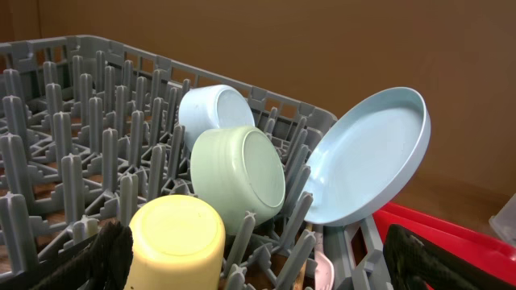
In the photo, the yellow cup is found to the left of the gripper.
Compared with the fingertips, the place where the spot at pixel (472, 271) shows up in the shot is lower.
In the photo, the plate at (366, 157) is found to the right of the gripper.
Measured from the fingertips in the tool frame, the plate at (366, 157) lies 0.128 m right, 0.076 m down and 0.201 m forward.
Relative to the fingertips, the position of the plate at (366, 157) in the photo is higher.
